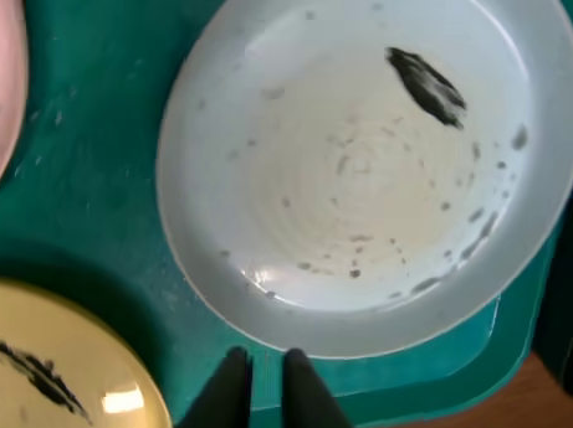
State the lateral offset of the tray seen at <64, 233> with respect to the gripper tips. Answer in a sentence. My estimate is 3.5 in left.
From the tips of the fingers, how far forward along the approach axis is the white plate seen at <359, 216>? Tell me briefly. Estimated 4.3 in.
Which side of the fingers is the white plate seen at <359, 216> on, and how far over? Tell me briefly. 1.8 in right, roughly.
